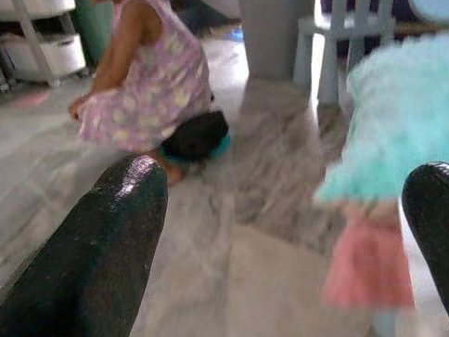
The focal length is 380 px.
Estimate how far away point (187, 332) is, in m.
0.66
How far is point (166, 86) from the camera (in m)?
1.03
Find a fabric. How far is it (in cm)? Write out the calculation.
Pixel: (165, 91)
Edges: (129, 149), (177, 16)
Apparent span = sqrt((177 - 129)^2 + (149 - 16)^2) = 141 px
Actual span: about 38.6 cm
Distance = focal length * actual span / apparent span = 380 * 38.6 / 141 = 104.0 cm
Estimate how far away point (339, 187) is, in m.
0.20
